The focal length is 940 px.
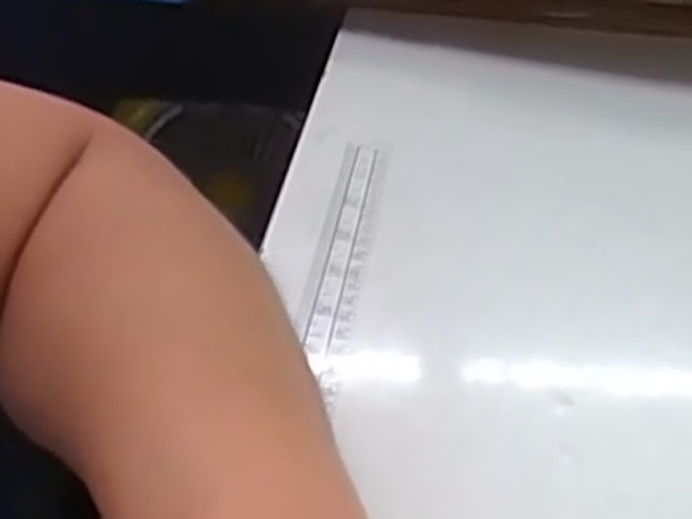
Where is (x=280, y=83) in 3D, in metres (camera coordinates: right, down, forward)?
(-0.041, -0.120, 0.657)

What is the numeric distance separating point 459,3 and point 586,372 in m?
0.250

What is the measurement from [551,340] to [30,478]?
0.612 metres

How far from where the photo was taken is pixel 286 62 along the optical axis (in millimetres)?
633

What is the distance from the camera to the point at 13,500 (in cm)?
97.5

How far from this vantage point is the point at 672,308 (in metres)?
0.552

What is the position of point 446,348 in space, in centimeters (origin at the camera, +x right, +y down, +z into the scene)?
(7.0, 6.1, 63.6)

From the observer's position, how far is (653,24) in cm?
56.3

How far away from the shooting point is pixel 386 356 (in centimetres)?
66.1

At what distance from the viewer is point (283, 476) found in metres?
0.225

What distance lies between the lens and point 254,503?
0.715ft

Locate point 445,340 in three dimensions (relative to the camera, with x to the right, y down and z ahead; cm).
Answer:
(6.9, 5.5, 63.6)

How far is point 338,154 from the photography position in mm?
458

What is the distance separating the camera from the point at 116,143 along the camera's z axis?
13.03 inches
